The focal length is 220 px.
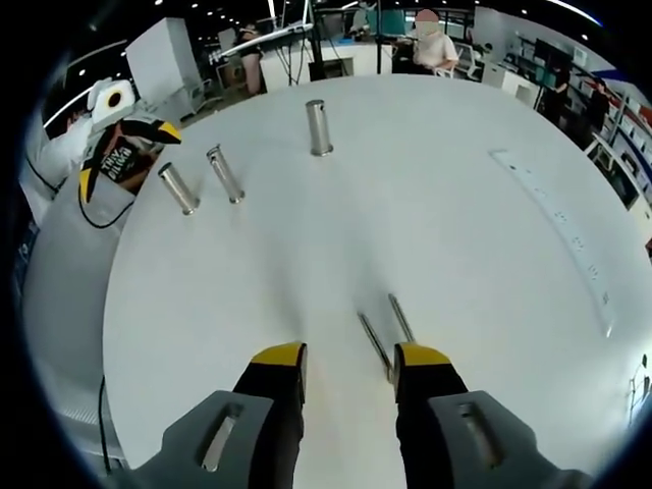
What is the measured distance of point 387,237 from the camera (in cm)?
16.5

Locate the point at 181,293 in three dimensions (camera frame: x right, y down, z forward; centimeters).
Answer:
(-13.8, 3.9, 15.2)

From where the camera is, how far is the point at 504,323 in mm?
118

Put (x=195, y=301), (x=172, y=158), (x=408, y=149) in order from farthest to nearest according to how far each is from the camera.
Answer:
(x=172, y=158) > (x=408, y=149) > (x=195, y=301)

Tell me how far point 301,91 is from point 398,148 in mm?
336

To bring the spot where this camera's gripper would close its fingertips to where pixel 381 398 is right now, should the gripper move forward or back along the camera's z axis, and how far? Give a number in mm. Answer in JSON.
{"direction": "back", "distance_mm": 20}

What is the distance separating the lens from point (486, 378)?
0.100 m

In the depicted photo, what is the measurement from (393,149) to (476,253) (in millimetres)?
152

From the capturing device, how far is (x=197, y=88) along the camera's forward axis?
2.454 metres

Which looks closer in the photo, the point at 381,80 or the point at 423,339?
the point at 423,339

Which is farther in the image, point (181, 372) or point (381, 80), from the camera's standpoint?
point (381, 80)

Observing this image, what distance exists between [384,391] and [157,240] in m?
0.272

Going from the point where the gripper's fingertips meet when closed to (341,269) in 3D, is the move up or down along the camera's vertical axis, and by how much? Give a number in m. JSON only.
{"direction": "up", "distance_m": 0.048}

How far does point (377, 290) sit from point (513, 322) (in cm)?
11.2

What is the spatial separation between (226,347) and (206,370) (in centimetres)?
2.6

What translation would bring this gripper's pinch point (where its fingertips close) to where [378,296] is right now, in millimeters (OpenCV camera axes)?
(23, -30, 15)

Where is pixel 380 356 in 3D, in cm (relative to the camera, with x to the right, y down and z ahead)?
(2.6, 6.5, 12.0)

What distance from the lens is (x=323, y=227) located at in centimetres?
17.5

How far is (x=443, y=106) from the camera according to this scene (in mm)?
315

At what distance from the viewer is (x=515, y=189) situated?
18.7 centimetres

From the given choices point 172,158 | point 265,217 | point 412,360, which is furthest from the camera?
point 172,158

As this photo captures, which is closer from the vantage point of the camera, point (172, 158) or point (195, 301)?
point (195, 301)

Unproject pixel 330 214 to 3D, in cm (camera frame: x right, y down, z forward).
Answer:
(-0.6, -3.0, 18.2)

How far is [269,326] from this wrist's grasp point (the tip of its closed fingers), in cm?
5.2

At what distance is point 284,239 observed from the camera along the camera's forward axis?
17.2 centimetres

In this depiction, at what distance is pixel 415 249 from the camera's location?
0.158 meters

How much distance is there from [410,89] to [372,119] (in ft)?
0.738
